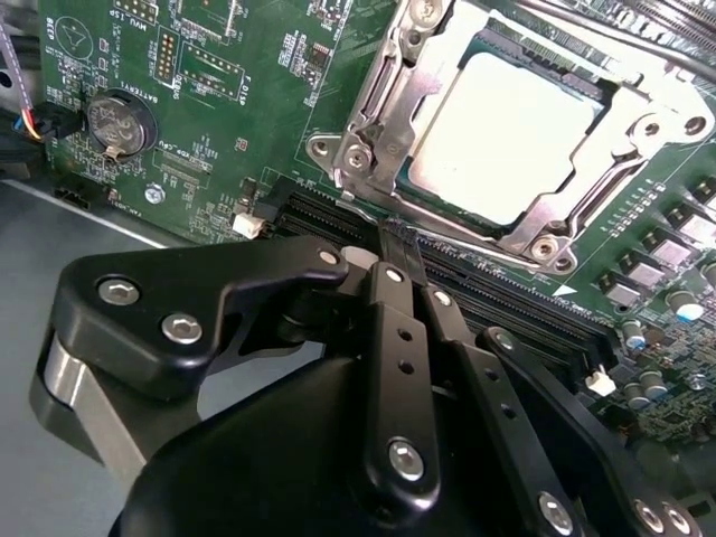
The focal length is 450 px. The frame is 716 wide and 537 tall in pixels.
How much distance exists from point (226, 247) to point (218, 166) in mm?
69

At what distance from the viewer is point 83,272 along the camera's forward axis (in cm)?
7.5

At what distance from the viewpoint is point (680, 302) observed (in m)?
0.152

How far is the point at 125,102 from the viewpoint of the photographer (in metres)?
0.144

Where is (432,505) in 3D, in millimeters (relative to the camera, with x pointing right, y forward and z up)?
(11, 62, -34)

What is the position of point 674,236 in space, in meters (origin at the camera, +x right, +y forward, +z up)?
(0.102, 0.141, 0.009)

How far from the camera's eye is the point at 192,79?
0.462ft

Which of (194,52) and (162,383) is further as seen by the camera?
(194,52)

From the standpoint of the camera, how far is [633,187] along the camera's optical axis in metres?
0.137

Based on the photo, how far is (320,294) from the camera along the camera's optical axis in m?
0.109

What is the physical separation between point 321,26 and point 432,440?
4.41 inches

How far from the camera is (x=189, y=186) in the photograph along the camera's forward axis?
165 mm

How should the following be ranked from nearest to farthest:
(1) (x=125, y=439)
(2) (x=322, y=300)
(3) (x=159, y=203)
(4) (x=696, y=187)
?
1. (1) (x=125, y=439)
2. (2) (x=322, y=300)
3. (4) (x=696, y=187)
4. (3) (x=159, y=203)

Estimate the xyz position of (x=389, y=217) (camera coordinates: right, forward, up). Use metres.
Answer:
(0.012, 0.157, 0.017)

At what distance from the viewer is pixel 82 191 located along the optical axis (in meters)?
0.168

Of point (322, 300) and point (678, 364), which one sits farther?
point (678, 364)

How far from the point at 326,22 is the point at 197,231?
0.310 ft

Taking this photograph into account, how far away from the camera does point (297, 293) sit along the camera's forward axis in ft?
0.353

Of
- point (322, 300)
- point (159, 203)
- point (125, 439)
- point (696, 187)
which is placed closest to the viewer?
point (125, 439)

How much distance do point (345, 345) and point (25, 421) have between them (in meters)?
0.090

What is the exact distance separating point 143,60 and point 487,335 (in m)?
0.135

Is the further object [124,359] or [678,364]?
[678,364]

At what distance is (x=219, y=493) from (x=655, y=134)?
0.136 metres
